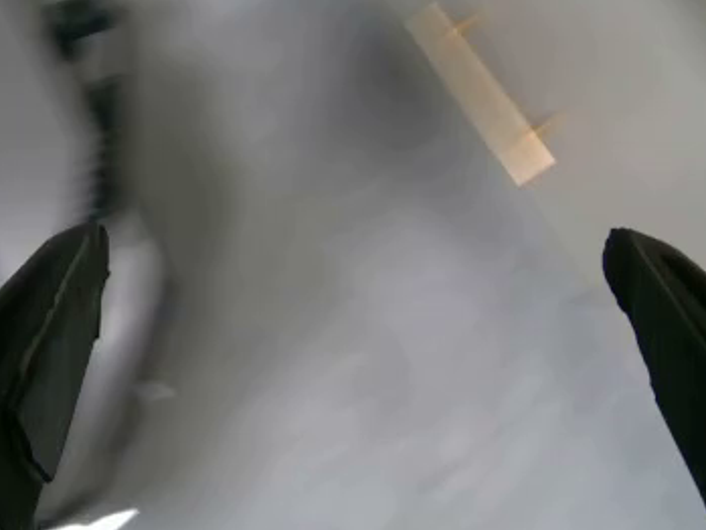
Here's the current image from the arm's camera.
Say the depth of the spot at (237, 350). Answer in inches. Format: JSON
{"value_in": 26.5}
Find the distance between the spot at (539, 156) and the camera. Answer in inches. Format: JSON
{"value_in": 17.9}
For the spot at (664, 118) and the spot at (160, 199), whose distance to the camera is larger? Format: JSON
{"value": "spot at (160, 199)"}
how far away is the spot at (407, 431) from the camera in this shot
Answer in inches. Format: JSON
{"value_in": 28.0}
What's the z-distance of the spot at (425, 134) from the camera? Answer in inches. Format: JSON
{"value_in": 21.9}
Please report the distance between the lens and the spot at (371, 211). Answer in inches. Format: JSON
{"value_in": 27.5}
